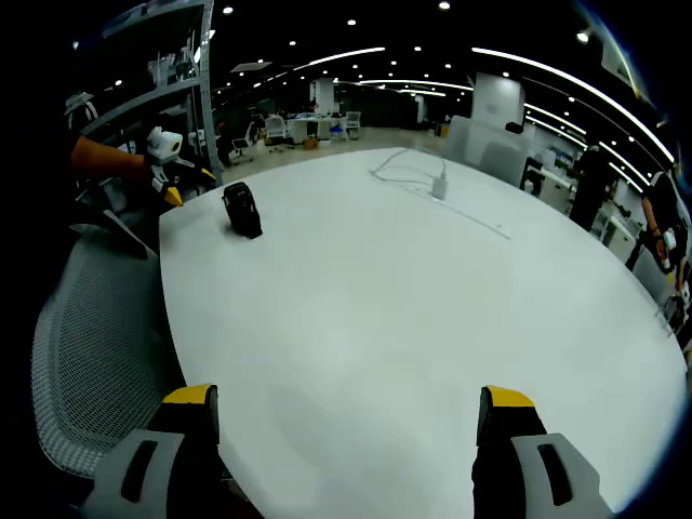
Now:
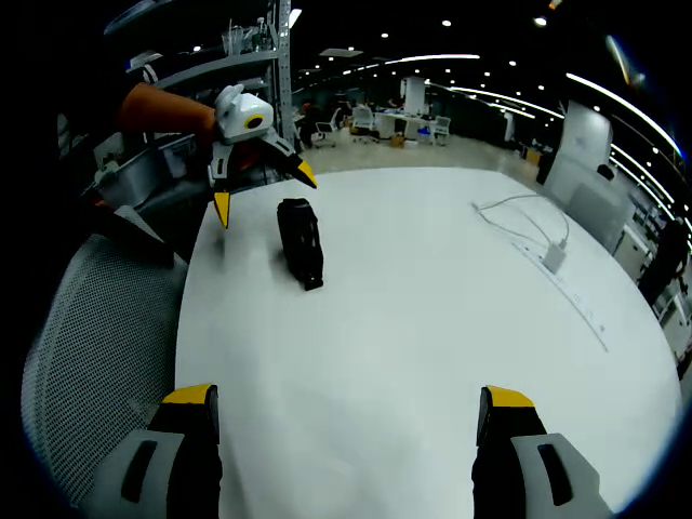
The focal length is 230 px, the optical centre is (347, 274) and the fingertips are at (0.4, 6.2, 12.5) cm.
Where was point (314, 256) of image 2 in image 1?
[253, 217]
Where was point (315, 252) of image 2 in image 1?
[254, 214]
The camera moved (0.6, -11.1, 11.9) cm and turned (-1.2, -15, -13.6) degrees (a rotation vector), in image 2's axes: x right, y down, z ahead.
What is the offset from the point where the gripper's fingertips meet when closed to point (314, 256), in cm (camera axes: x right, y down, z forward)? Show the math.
Match in image 1: (253, 217)
Lens distortion: too large to triangulate
Depth ~ 26.9 cm
Right of the camera ~ -4.0 cm
Down from the camera ~ -2.0 cm
Offset = (right, down, depth) - fingertips = (-4.0, -2.0, 26.9) - (0.4, 6.2, 12.5) = (-4.4, -8.2, 14.4) cm
Would the fingertips close on that exact spot? no
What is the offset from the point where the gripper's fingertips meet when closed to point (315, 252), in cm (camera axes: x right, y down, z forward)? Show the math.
Match in image 1: (254, 214)
Lens distortion: too large to triangulate
Depth ~ 27.0 cm
Right of the camera = (x - centre x) * depth / focal length = (315 - 347) * 27.0 / 230 = -3.8 cm
Down from the camera = (y - centre y) * depth / focal length = (252 - 274) * 27.0 / 230 = -2.6 cm
Offset = (right, down, depth) - fingertips = (-3.8, -2.6, 27.0) - (0.4, 6.2, 12.5) = (-4.2, -8.8, 14.5) cm
Would the fingertips close on that exact spot? no
